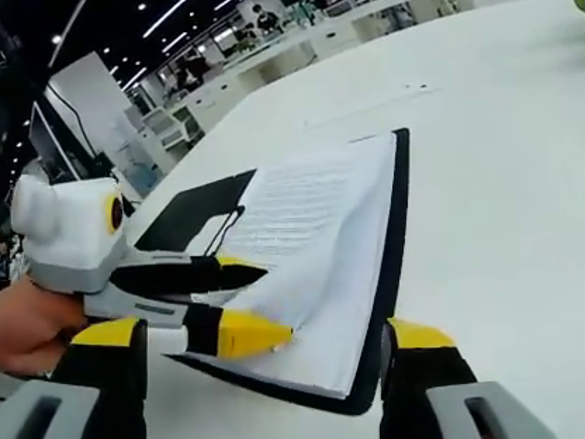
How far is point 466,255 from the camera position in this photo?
0.188 metres

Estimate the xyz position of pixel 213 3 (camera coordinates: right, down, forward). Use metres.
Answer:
(-1.485, -4.339, 4.676)

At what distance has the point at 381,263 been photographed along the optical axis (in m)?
0.223

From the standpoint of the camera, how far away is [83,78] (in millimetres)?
3565

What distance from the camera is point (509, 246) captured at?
0.170 m

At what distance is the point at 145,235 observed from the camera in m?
0.527

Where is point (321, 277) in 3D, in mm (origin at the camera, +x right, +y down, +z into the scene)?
(23, 45, 227)

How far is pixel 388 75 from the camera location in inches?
20.95

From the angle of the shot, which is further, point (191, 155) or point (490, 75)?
point (191, 155)

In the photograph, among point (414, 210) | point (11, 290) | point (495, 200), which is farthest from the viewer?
point (414, 210)

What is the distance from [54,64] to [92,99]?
108.1cm

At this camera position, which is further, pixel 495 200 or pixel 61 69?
pixel 61 69

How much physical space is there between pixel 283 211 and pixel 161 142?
3479 mm

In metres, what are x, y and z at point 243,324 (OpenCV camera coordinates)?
(-0.028, 0.063, 0.169)

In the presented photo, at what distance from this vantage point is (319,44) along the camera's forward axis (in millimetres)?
2093

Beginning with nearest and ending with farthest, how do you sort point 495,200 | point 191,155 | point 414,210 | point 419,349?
point 419,349, point 495,200, point 414,210, point 191,155

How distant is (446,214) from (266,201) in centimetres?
21.9

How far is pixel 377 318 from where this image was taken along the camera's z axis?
190 millimetres

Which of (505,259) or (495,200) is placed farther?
(495,200)

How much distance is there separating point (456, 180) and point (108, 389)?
28.9cm

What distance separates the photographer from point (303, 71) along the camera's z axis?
98.5cm

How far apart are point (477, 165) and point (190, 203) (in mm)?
468

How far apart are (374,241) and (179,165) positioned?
73.7 cm
